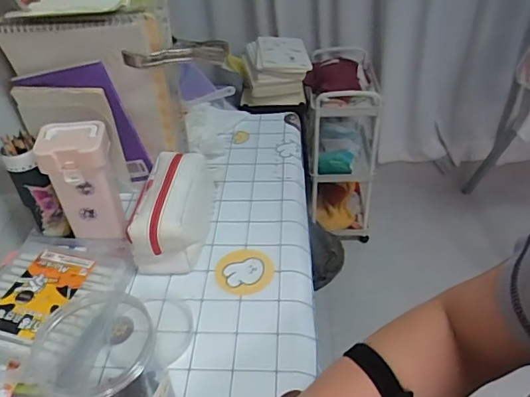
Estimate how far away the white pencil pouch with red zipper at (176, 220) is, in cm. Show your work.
Opposite edges: (198, 153), (150, 274)
True size ≈ 18.9 cm
Size in the image = √((198 - 150)² + (274 - 153)²) = 130 px
Focal length ≈ 480 px
Depth = focal length × true size / size in the image = 480 × 18.9 / 130 = 69.8 cm
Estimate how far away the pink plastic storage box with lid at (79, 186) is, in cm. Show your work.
Opposite edges: (66, 123), (90, 238)
True size ≈ 15.7 cm
Size in the image = √((90 - 66)² + (238 - 123)²) = 117 px
Depth = focal length × true size / size in the image = 480 × 15.7 / 117 = 64.4 cm
